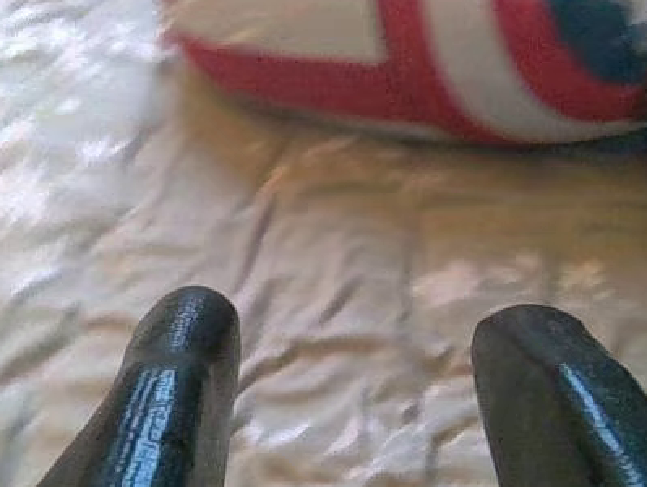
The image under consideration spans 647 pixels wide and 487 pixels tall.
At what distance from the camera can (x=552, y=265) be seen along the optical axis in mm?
619

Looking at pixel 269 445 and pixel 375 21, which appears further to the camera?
pixel 375 21

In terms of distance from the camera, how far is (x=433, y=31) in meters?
0.627

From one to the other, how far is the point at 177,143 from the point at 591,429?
67.3 centimetres

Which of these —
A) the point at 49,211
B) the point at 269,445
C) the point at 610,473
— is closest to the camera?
the point at 610,473

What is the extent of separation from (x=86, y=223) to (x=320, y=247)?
216 millimetres

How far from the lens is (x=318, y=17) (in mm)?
643

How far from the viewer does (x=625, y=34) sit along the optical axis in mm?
625

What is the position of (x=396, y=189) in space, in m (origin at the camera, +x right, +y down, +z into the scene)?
(0.076, -0.055, 0.682)

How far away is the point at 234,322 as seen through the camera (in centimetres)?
10.1

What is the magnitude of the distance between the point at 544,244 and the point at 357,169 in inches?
8.07

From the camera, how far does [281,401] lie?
0.473 meters

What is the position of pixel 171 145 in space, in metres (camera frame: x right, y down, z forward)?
(-0.162, -0.103, 0.698)

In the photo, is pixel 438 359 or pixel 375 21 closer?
pixel 438 359

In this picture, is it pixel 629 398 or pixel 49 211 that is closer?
pixel 629 398

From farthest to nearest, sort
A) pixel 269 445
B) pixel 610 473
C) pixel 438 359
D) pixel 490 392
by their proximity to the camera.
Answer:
1. pixel 438 359
2. pixel 269 445
3. pixel 490 392
4. pixel 610 473

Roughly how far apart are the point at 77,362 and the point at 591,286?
17.79 inches

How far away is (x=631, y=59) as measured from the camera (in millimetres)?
632

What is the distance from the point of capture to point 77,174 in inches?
25.38

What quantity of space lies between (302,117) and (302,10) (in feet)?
0.446

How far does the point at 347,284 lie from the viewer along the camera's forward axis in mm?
575

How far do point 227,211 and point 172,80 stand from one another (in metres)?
0.248

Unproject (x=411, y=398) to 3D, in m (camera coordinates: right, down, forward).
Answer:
(0.067, 0.118, 0.488)
